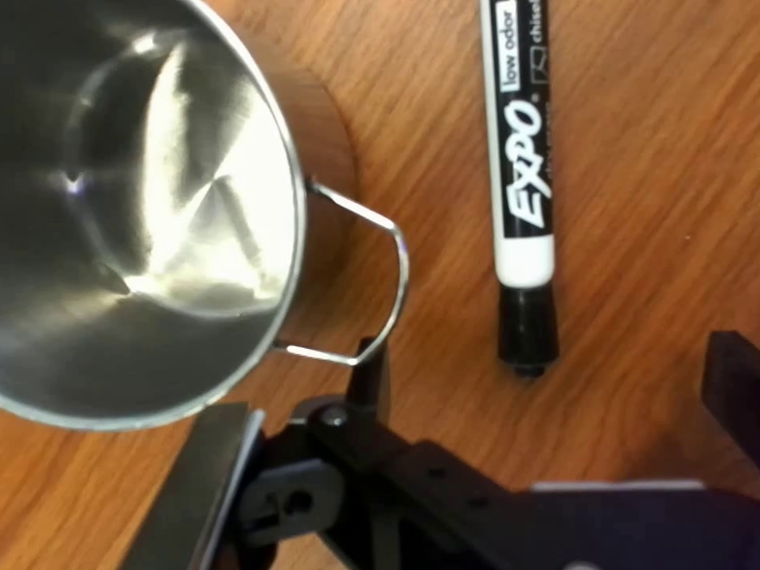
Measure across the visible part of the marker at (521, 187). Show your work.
Actual span ≈ 1.6 cm
Opposite edges: (491, 189), (550, 186)
Apparent span = √((550 - 491)² + (189 - 186)²) = 59 px
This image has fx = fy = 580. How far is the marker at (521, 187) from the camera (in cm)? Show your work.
Distance from the camera = focal length × actual span / apparent span = 580 × 1.6 / 59 = 15.7 cm
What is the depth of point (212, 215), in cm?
18.4
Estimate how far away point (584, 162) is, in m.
0.169
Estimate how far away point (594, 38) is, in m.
0.162
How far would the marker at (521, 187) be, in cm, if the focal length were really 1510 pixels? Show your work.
Distance from the camera = focal length × actual span / apparent span = 1510 × 1.6 / 59 = 40.9 cm
